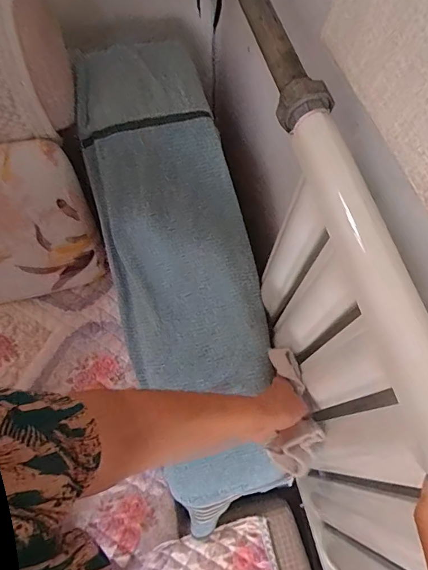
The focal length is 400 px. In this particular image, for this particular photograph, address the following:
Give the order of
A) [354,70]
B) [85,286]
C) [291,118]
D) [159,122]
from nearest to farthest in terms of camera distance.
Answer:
[354,70] < [291,118] < [159,122] < [85,286]

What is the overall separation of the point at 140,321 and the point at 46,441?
41.6 cm

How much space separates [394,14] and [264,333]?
47.9cm

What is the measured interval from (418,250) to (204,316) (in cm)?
38.0

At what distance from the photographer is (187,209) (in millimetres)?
685

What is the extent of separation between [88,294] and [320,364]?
0.543m

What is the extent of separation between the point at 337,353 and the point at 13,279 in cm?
62.8

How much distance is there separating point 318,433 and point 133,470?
25.3 cm

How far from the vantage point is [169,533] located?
27.03 inches

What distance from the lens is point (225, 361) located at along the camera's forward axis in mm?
654

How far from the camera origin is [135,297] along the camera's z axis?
702 mm

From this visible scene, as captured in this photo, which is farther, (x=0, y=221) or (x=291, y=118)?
(x=0, y=221)

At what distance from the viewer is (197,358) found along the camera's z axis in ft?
2.138

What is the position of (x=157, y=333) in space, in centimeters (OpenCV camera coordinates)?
(-9.6, 8.2, 66.8)

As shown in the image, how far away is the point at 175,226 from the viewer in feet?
2.254

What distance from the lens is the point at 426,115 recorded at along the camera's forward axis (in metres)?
0.300

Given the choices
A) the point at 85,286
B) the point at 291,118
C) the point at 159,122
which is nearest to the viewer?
the point at 291,118

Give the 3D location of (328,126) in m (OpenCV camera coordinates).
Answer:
(0.109, -0.151, 0.376)

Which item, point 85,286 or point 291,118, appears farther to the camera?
point 85,286

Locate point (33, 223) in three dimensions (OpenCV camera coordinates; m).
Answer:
(-0.305, -0.104, 0.671)

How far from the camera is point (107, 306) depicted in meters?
0.819

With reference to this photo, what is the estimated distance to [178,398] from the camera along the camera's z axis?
1.451 feet

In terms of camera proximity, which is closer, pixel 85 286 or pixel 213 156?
pixel 213 156
